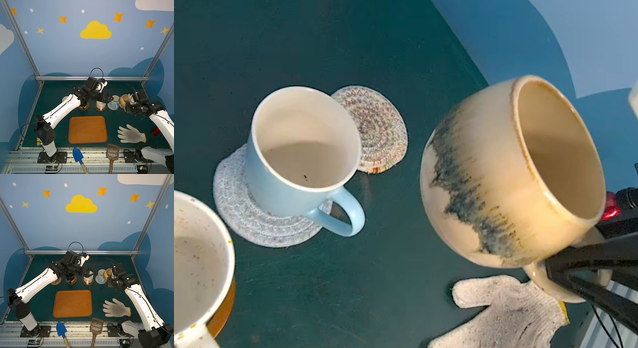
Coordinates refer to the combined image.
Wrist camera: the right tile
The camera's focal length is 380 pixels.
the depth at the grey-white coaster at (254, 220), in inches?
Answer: 14.0
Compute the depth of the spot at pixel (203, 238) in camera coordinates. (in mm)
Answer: 287
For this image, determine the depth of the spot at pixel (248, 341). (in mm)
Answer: 327
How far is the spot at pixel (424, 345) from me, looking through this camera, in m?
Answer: 0.396
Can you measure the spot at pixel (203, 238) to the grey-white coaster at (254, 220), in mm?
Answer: 69
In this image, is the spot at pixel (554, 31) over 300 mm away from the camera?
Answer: yep
